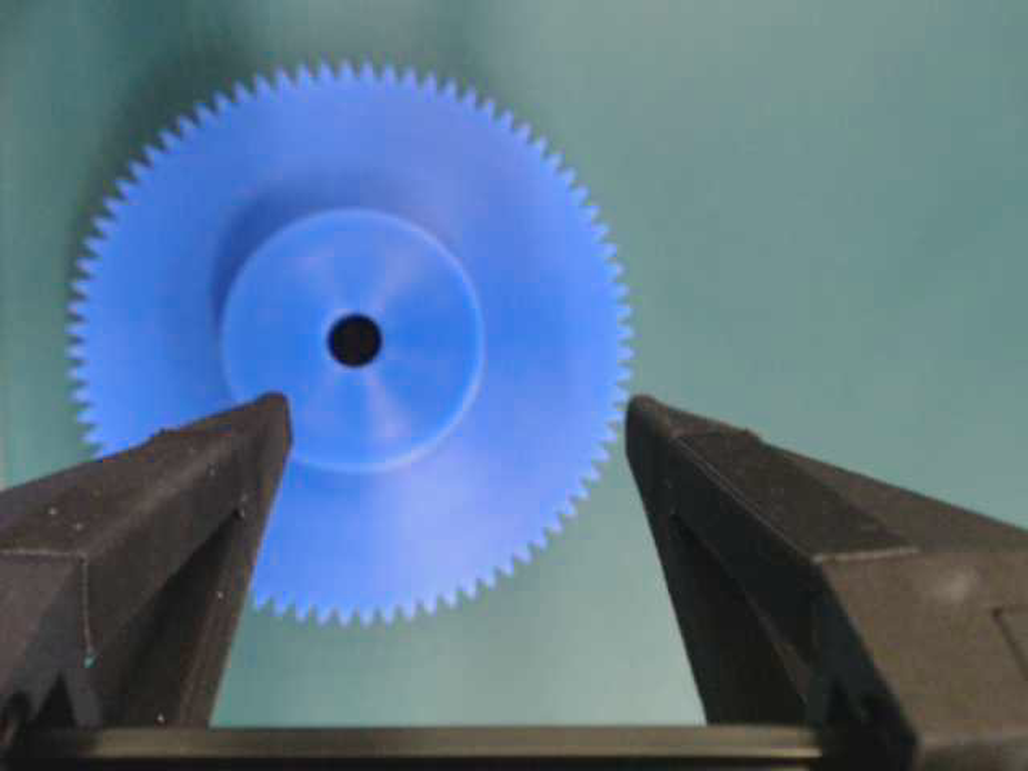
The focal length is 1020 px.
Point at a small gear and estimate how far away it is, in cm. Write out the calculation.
Position in the image: (346, 336)
Edges: (163, 145), (559, 525)
Size in pixels = √((559 − 163)² + (525 − 145)²) = 549 px
True size ≈ 12.0 cm
Distance from the camera = focal length × true size ÷ size in pixels = 1020 × 12.0 ÷ 549 = 22.3 cm
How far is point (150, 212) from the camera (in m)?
0.217
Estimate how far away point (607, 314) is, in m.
0.232
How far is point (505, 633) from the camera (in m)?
0.235
